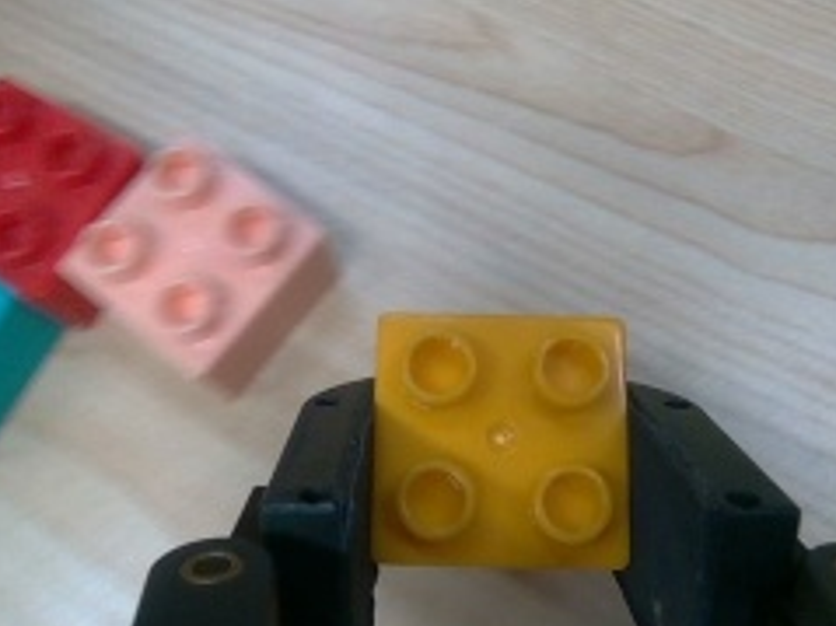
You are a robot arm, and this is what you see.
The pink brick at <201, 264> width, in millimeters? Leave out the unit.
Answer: 35
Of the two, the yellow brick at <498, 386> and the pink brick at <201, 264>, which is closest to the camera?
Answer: yellow brick
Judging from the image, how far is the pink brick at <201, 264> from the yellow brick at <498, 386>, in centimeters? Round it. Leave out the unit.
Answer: 6
